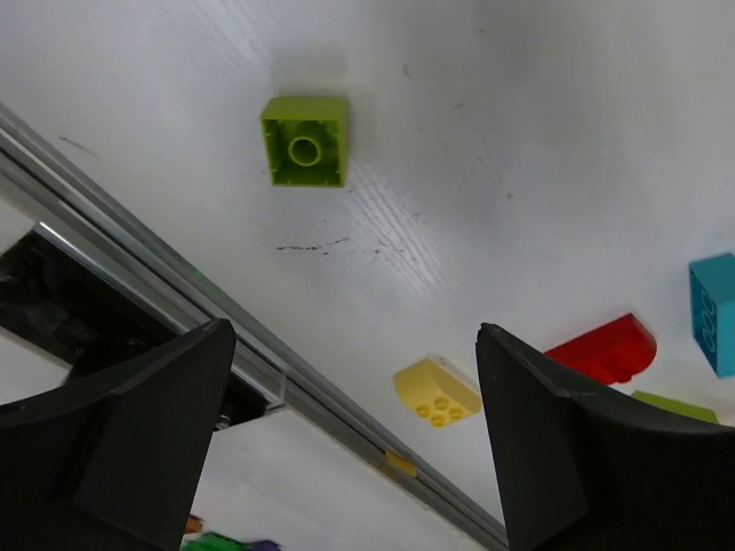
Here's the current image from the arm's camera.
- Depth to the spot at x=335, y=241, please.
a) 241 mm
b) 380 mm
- a
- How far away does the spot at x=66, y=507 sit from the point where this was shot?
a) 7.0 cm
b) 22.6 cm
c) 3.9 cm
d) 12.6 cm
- a
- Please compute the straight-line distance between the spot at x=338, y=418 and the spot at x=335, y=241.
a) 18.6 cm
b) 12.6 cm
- a
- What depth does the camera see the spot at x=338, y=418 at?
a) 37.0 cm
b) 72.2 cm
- a
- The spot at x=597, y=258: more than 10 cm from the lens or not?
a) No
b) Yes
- b
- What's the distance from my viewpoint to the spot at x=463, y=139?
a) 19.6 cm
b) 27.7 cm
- a
